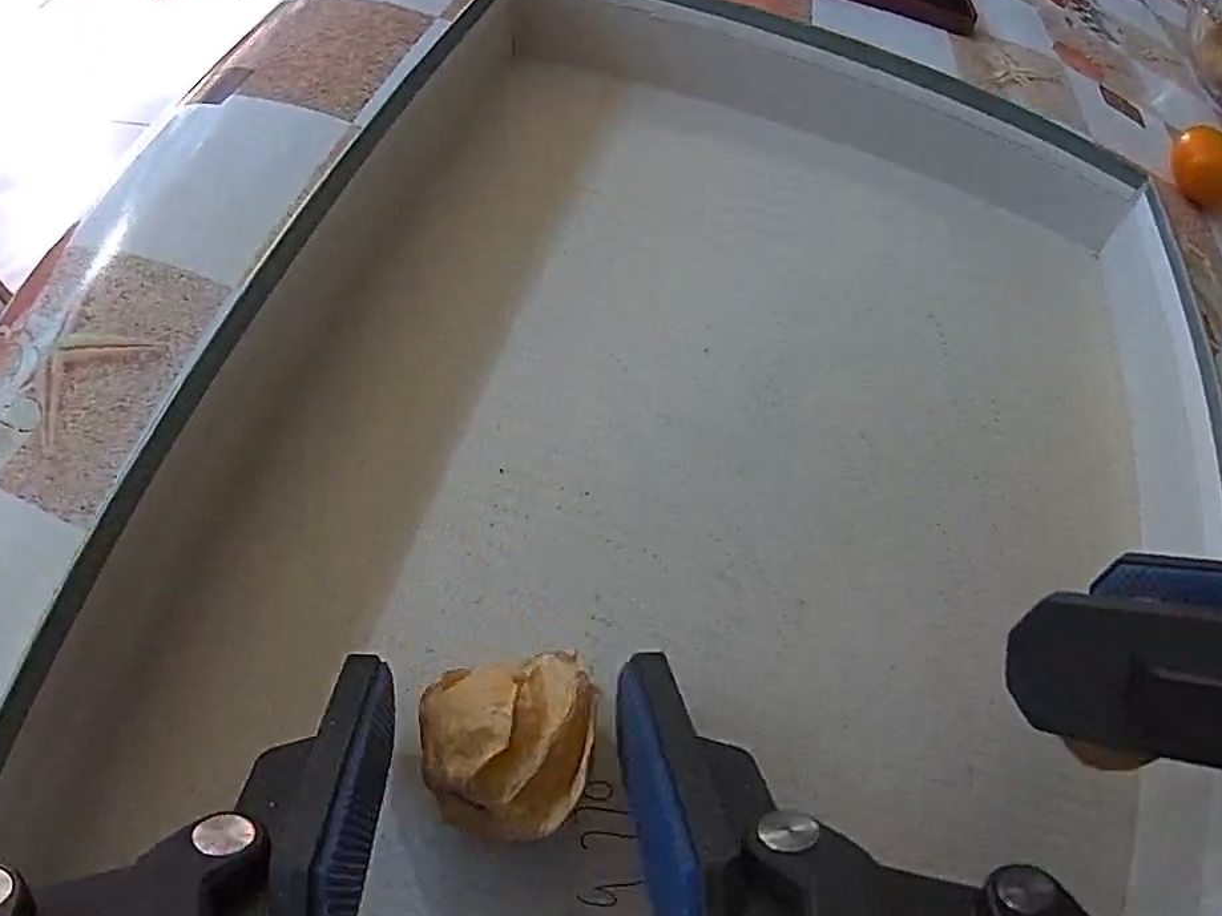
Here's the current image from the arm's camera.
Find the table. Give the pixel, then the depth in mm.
x=149, y=331, 168 mm
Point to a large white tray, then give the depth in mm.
x=789, y=313, 182 mm
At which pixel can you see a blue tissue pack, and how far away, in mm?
Can't see any blue tissue pack.
